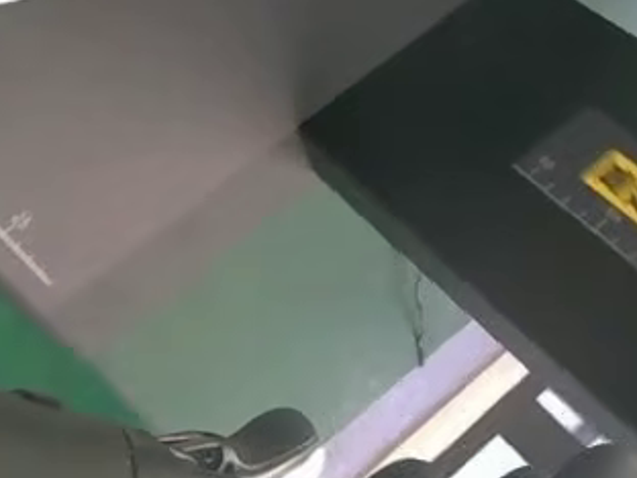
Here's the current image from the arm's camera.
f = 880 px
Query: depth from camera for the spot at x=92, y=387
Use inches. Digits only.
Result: 20.1
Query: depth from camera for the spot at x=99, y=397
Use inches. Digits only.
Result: 20.5
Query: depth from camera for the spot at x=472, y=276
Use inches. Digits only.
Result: 14.0
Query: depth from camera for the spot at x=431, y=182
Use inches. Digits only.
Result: 15.1
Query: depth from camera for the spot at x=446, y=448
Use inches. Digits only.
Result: 109.3
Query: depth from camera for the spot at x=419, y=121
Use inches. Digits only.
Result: 15.9
